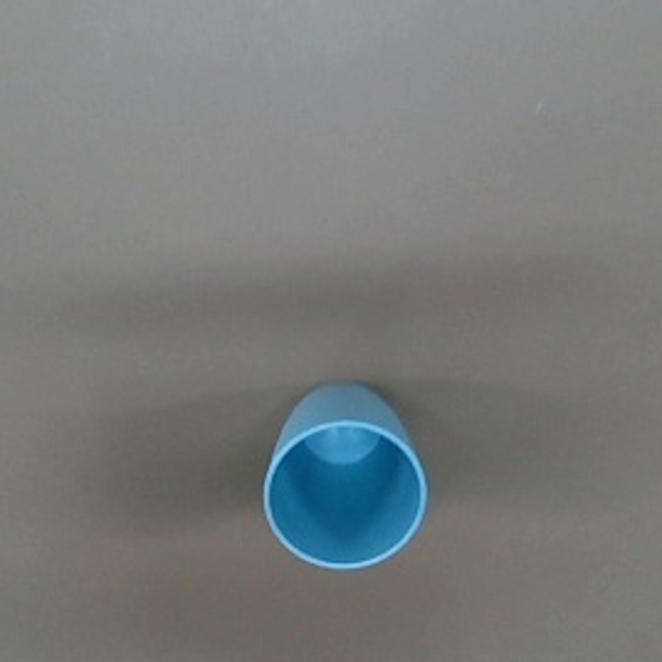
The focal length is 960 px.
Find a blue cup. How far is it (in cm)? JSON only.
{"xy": [347, 477], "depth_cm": 55.8}
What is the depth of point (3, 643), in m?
0.613
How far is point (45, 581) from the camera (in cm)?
59.6
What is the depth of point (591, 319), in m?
0.535
